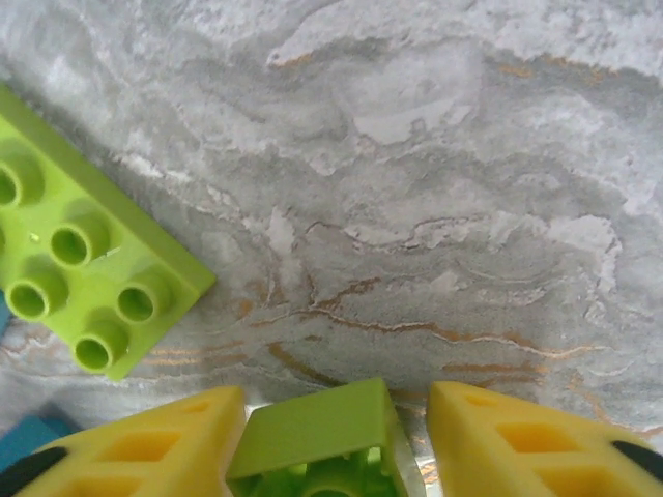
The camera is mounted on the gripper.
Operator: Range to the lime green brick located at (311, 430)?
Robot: Looks like 8.5 centimetres.
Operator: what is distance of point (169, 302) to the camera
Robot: It's 8.1 centimetres away.
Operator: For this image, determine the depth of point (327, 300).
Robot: Somewhere near 8.8 centimetres.
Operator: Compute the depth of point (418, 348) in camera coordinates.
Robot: It's about 9.0 centimetres away.
